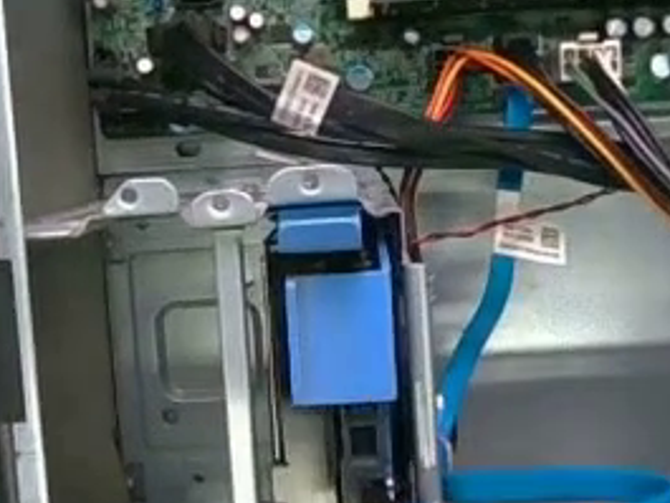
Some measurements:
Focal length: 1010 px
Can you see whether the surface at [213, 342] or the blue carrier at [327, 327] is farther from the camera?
the surface at [213, 342]
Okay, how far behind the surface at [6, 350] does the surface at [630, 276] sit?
16.9 cm
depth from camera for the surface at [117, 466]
34.3 cm
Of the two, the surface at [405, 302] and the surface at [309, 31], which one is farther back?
the surface at [309, 31]
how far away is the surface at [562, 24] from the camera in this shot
32.8 cm
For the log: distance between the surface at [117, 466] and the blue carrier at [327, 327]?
16.9 cm
